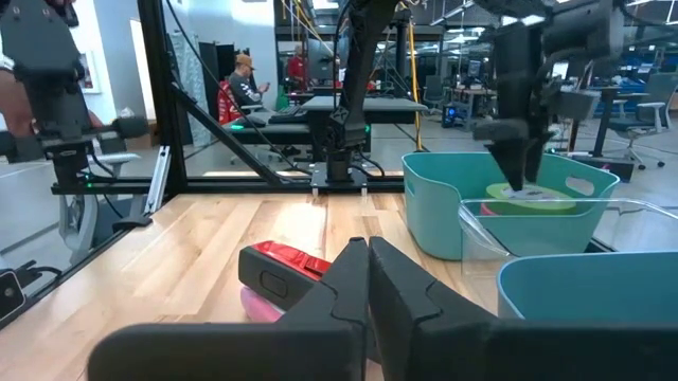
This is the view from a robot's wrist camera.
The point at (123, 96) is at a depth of 4.793 m.
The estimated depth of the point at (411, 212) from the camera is 0.532 m.
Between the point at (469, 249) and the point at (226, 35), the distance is 5.413 m.
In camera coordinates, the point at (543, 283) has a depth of 0.268 m.
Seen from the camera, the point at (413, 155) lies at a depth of 0.590 m.
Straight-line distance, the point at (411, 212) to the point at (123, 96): 5.457 m.
